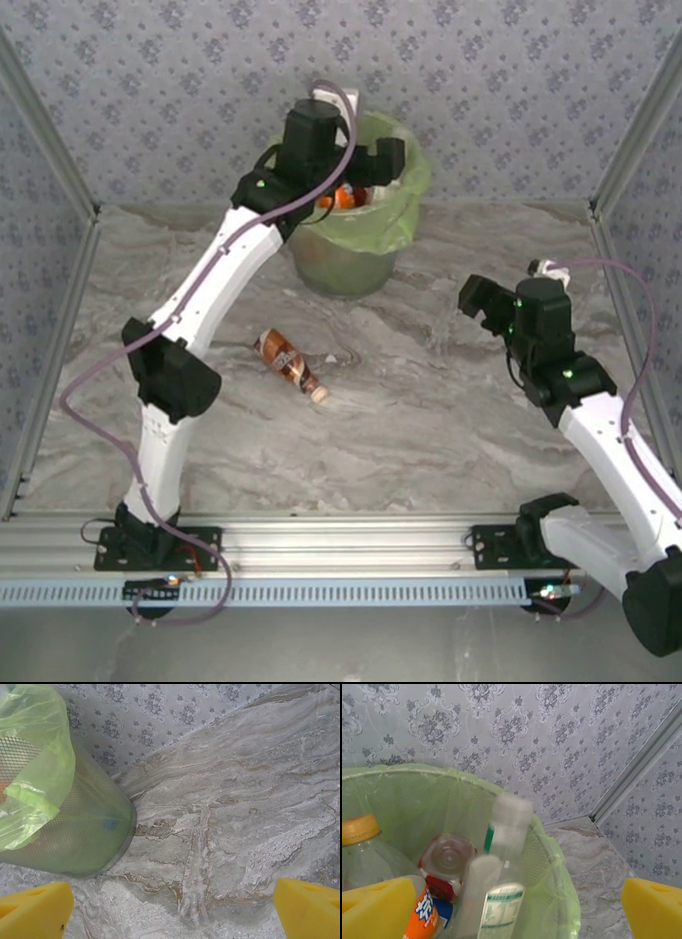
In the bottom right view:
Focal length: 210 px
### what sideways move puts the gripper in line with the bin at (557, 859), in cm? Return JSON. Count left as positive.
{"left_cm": -3.9}

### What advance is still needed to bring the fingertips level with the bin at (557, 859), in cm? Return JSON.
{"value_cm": 9.5}

